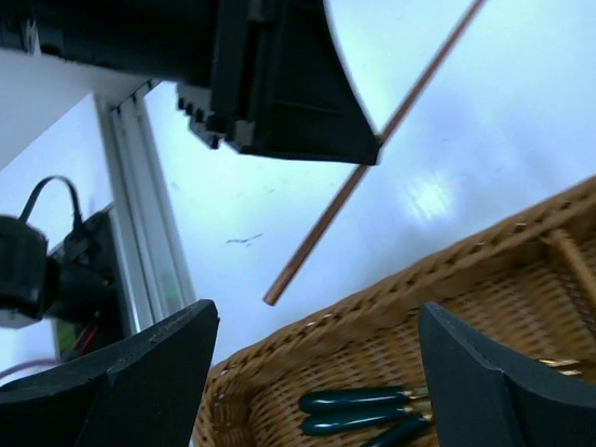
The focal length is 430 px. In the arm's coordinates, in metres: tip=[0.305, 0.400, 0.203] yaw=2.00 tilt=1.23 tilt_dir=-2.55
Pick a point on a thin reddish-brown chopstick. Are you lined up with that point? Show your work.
Thin reddish-brown chopstick: at (324, 221)
Where the gripper would land, going straight down: (425, 356)
Error right in the image ≈ -0.033 m
Error up in the image ≈ 0.069 m
Image right, in the arm's axes = (cos(yaw), sin(yaw)) = (cos(2.00), sin(2.00)) = (-0.416, 0.909)
Image up, in the arm's axes = (-sin(yaw), cos(yaw)) = (-0.909, -0.416)
Move = error right × image right + error up × image up = -0.033 × (-0.416, 0.909) + 0.069 × (-0.909, -0.416) = (-0.049, -0.059) m
Target = tip + move = (0.305, 0.400) + (-0.049, -0.059) = (0.256, 0.341) m
Distance to move = √((-0.049)² + (-0.059)²) = 0.077 m
Lined up (within 0.02 m)? 0.077 ≥ 0.02, so no
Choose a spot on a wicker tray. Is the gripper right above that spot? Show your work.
Wicker tray: at (587, 278)
Where the gripper would land, going straight down: (425, 356)
Error right in the image ≈ 0.100 m
Error up in the image ≈ 0.031 m
Image right, in the arm's axes = (cos(yaw), sin(yaw)) = (cos(2.00), sin(2.00)) = (-0.416, 0.909)
Image up, in the arm's axes = (-sin(yaw), cos(yaw)) = (-0.909, -0.416)
Move = error right × image right + error up × image up = 0.100 × (-0.416, 0.909) + 0.031 × (-0.909, -0.416) = (-0.070, 0.078) m
Target = tip + move = (0.305, 0.400) + (-0.070, 0.078) = (0.235, 0.478) m
Distance to move = √((-0.070)² + 0.078²) = 0.105 m
Lined up (within 0.02 m)? 0.105 ≥ 0.02, so no
